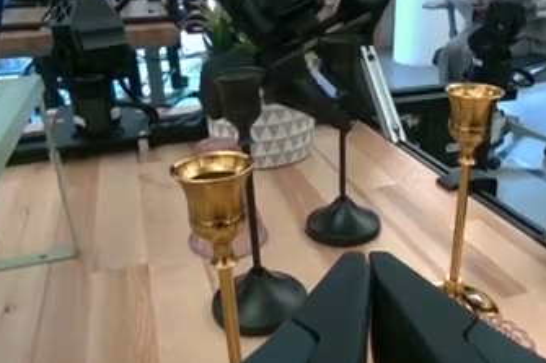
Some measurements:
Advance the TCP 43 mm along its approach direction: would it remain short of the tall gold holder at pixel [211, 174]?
yes
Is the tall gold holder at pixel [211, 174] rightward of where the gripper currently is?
no
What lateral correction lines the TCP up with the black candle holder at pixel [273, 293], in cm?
left: 4.5 cm
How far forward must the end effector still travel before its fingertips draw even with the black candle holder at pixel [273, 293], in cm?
~22.7 cm
